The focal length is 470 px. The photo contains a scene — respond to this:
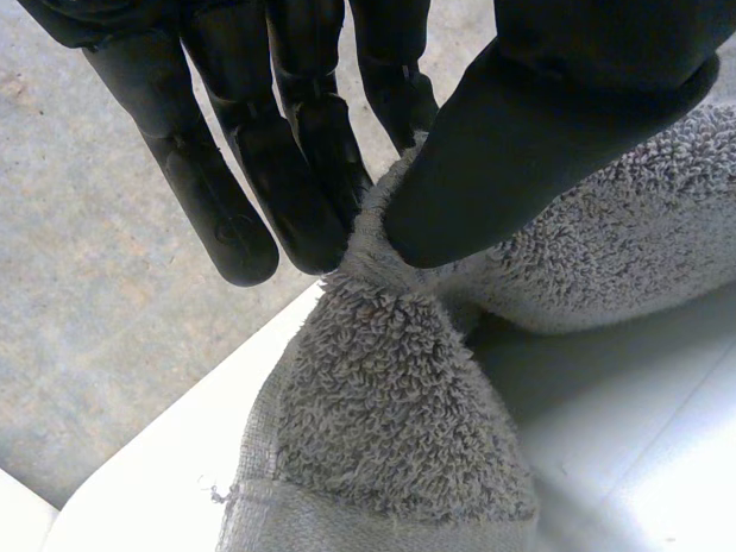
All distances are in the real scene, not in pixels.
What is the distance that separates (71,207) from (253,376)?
1.001 ft

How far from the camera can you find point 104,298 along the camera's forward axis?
596mm

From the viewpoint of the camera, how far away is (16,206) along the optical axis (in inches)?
21.64

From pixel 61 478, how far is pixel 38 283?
0.843 feet

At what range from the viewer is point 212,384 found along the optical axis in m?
0.609

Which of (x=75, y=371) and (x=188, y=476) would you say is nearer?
(x=188, y=476)

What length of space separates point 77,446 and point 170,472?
0.222 metres

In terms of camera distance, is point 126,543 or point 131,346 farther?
point 131,346

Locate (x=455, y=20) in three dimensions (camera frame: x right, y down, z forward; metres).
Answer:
(0.137, -0.399, 0.725)

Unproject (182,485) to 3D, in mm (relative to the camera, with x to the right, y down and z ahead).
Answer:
(-175, 198, 437)

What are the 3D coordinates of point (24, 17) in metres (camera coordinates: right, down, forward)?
(-0.390, -0.294, 0.532)

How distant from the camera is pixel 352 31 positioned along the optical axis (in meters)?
0.665

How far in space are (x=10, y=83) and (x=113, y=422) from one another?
429 mm

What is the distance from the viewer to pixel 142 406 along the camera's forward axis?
628 millimetres

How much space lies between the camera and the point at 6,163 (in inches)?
21.31

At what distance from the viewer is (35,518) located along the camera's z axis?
0.549 metres

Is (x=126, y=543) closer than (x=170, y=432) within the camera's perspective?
Yes

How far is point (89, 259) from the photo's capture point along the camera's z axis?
1.917 feet

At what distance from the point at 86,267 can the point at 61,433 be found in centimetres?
21.9

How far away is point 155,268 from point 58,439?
251 mm

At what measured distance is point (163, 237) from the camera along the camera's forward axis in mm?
612
